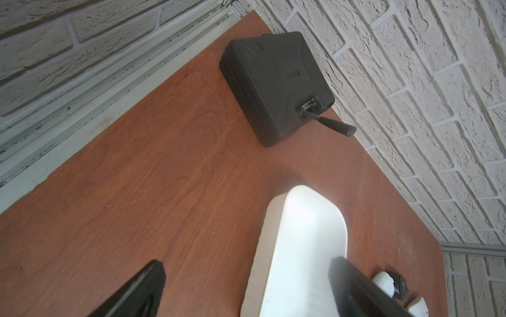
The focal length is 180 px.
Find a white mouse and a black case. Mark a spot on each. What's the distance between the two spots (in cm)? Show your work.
White mouse: pixel (383, 281), depth ≈ 43.4 cm
Black case: pixel (271, 73), depth ≈ 33.4 cm
Offset across the image ≈ 51.8 cm
Depth offset = 43.4 − 33.4 = 10.0 cm
Total distance = √(offset across the image² + depth offset²) = √(51.8² + 10.0²) = 52.8 cm
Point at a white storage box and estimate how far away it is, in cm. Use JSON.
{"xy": [303, 239], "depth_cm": 35.7}
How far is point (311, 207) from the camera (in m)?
0.35
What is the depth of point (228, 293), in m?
0.27
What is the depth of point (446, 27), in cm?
34.7
